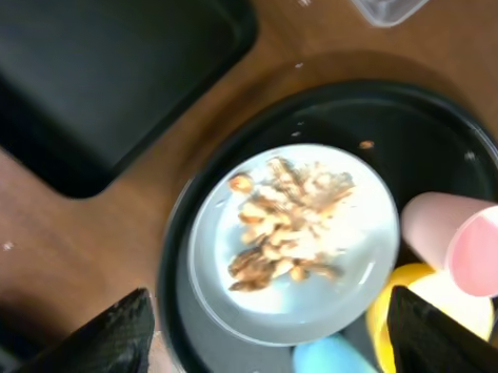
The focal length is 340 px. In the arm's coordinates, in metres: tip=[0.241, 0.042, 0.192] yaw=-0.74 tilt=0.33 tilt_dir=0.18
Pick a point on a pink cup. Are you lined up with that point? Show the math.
Pink cup: pixel (489, 251)
Going straight down, the gripper lands at: (225, 180)
Offset right in the image ≈ 0.224 m
Offset up in the image ≈ -0.061 m
Image right, in the arm's axes = (cos(yaw), sin(yaw)) = (cos(-0.74), sin(-0.74)) = (0.738, -0.674)
Image up, in the arm's axes = (-sin(yaw), cos(yaw)) = (0.674, 0.738)
Move = offset right * image right + offset up * image up = 0.224 * (0.738, -0.674) + (-0.061) * (0.674, 0.738) = (0.124, -0.196) m
Goal = tip + move = (0.241, 0.042) + (0.124, -0.196) = (0.365, -0.154) m
Length of the move = sqrt(0.124^2 + (-0.196)^2) = 0.232 m
Lined up (within 0.02 m)? 0.232 >= 0.02, so no
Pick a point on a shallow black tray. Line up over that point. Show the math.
Shallow black tray: pixel (435, 152)
Going straight down, the gripper lands at: (225, 180)
Offset right in the image ≈ 0.200 m
Offset up in the image ≈ 0.019 m
Image right, in the arm's axes = (cos(yaw), sin(yaw)) = (cos(-0.74), sin(-0.74)) = (0.738, -0.674)
Image up, in the arm's axes = (-sin(yaw), cos(yaw)) = (0.674, 0.738)
Move = offset right * image right + offset up * image up = 0.200 * (0.738, -0.674) + 0.019 * (0.674, 0.738) = (0.160, -0.121) m
Goal = tip + move = (0.241, 0.042) + (0.160, -0.121) = (0.401, -0.079) m
Length of the move = sqrt(0.160^2 + (-0.121)^2) = 0.201 m
Lined up to begin with (within 0.02 m)? 0.201 >= 0.02, so no
